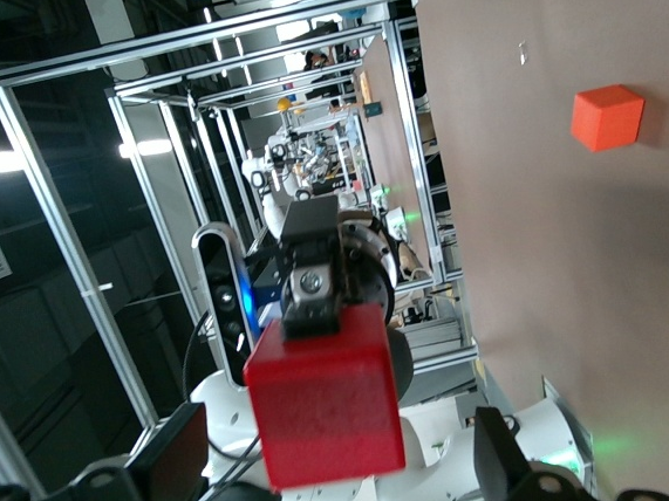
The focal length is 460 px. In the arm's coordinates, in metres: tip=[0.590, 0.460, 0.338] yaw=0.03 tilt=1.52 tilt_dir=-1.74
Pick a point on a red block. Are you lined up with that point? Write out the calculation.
Red block: pixel (326, 407)
Going straight down, the gripper lands: right of the picture
Gap right in the picture ≈ -0.007 m
Gap up in the picture ≈ 0.017 m
Picture right, in the arm's axes = (cos(yaw), sin(yaw)) = (cos(0.03), sin(0.03)) = (1.000, 0.030)
Picture up, in the arm's axes = (-sin(yaw), cos(yaw)) = (-0.030, 1.000)
Move = gap right · picture right + gap up · picture up = -0.007 · (1.000, 0.030) + 0.017 · (-0.030, 1.000) = (-0.008, 0.017) m
Goal = tip + move = (0.590, 0.460) + (-0.008, 0.017) = (0.582, 0.477) m
Distance to move = √((-0.008)² + 0.017²) = 0.019 m
Lined up (within 0.02 m)? 0.019 < 0.02, so yes
